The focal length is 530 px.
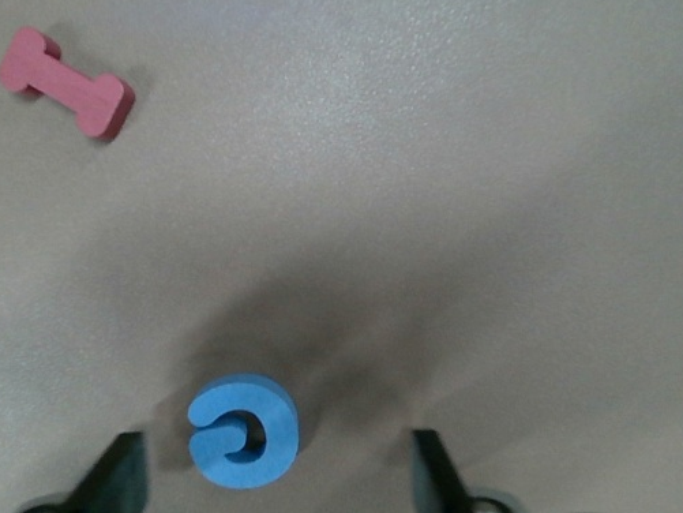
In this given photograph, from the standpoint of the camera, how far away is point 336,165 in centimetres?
14.2

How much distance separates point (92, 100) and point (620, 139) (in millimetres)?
139

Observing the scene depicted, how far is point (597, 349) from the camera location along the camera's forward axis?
0.493ft

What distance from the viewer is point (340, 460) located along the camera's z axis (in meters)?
0.153

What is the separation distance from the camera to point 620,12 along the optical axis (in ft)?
0.454

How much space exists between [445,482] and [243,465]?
0.056 m

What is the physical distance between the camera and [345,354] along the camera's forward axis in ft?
0.489

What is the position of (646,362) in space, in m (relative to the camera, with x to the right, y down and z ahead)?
(0.085, 0.030, 0.151)

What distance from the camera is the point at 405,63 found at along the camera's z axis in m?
0.139

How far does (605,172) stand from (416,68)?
0.058 metres

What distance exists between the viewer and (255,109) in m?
0.140

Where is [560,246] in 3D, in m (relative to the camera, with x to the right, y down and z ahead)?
(0.059, -0.003, 0.146)

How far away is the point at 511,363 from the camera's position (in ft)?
0.493

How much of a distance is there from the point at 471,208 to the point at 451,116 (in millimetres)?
25

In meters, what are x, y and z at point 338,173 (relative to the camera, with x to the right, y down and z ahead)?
(-0.001, -0.022, 0.142)

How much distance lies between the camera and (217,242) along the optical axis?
14.4 cm

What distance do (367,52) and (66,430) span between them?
0.448 ft

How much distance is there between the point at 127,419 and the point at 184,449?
0.019 meters
